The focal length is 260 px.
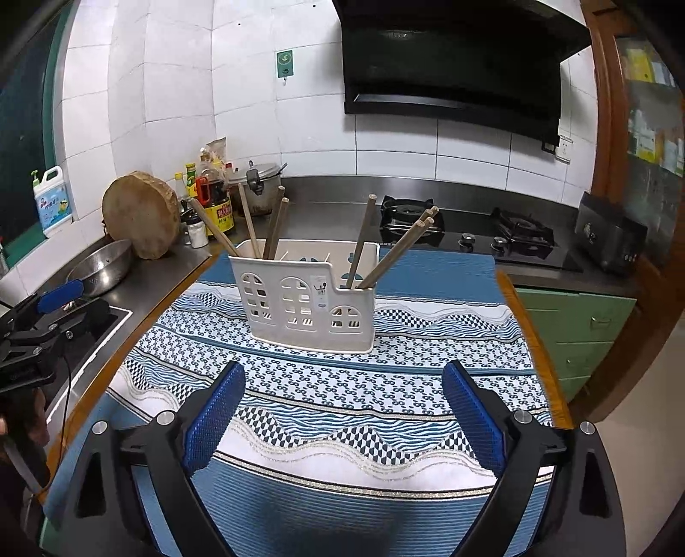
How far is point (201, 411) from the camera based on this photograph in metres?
0.07

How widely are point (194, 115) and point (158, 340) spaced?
3.190 feet

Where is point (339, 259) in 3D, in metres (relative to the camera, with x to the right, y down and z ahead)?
(-0.003, -0.043, 0.357)

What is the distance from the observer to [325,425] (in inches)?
11.08

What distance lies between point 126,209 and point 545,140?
5.170ft

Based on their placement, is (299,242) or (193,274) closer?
(299,242)

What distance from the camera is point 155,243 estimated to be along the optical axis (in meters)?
0.69

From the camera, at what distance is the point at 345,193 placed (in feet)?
3.48

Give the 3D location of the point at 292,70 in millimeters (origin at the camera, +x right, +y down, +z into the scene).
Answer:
(-204, -911, 790)

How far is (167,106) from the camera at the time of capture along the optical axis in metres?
0.64

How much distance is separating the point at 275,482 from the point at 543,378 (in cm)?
38.4

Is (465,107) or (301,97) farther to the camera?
(301,97)

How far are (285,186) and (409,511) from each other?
1.17m

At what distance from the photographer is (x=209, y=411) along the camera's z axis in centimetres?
7.7

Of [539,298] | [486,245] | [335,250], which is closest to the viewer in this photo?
[335,250]

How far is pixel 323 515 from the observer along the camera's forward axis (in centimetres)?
19.0

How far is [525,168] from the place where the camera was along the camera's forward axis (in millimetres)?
842
